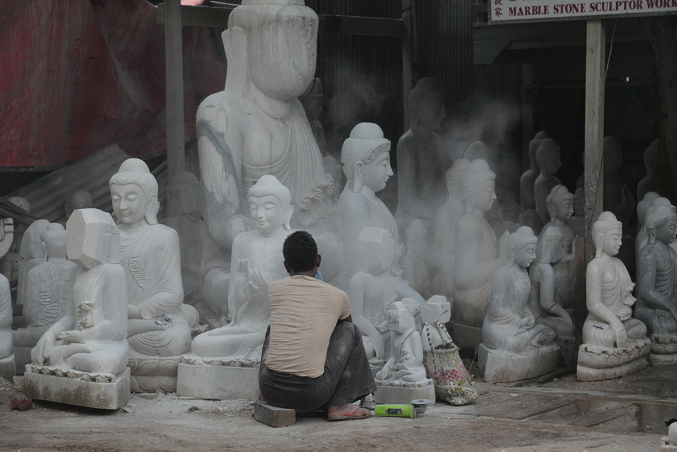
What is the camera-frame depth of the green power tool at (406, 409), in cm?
1174.2
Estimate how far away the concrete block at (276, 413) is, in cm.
1132.8
